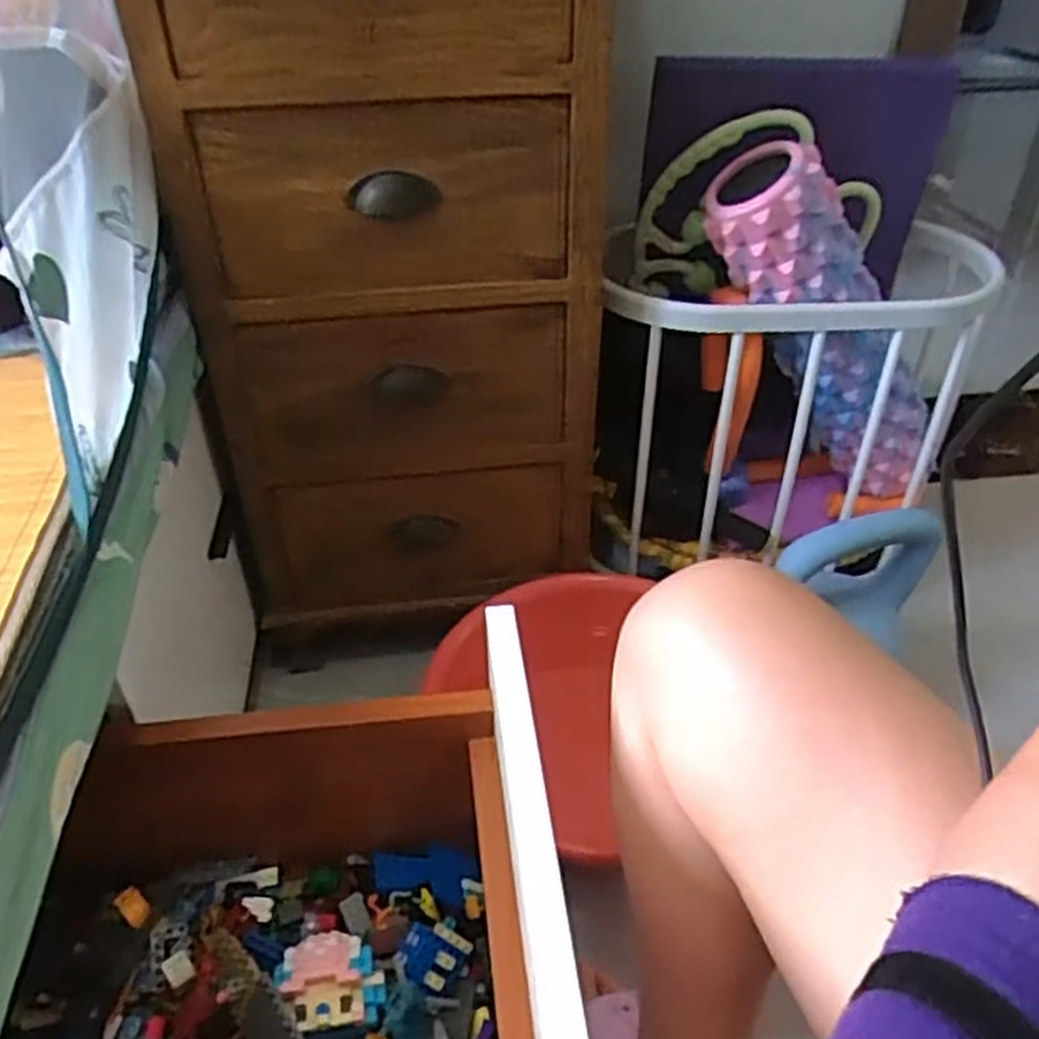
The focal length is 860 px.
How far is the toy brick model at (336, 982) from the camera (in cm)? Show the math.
Endpoints: (273, 982), (385, 982)
True span ≈ 7.2 cm
Apparent span = 385 − 273 = 112 px
Distance from the camera = focal length × true span ÷ apparent span = 860 × 7.2 ÷ 112 = 55.3 cm
